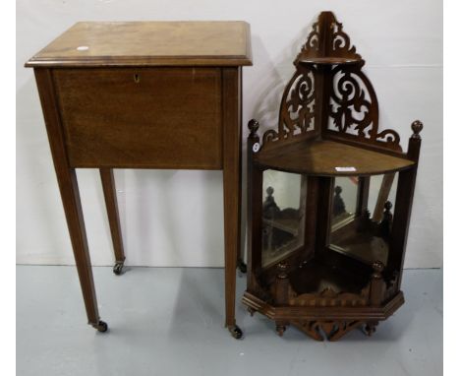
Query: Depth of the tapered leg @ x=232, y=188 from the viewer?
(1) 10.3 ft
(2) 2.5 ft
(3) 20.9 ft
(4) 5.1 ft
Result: (4) 5.1 ft
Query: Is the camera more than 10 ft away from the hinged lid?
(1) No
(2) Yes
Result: (1) No
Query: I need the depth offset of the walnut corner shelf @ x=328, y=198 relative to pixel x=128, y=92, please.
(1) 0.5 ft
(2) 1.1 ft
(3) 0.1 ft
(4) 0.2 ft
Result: (2) 1.1 ft
